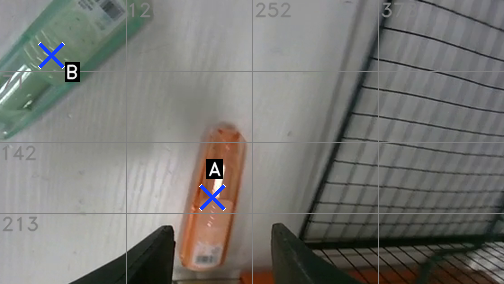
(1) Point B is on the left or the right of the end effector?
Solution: left
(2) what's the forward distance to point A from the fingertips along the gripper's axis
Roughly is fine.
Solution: 4 centimetres
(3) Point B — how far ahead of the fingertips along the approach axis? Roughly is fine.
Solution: 5 centimetres
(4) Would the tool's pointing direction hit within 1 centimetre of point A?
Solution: no
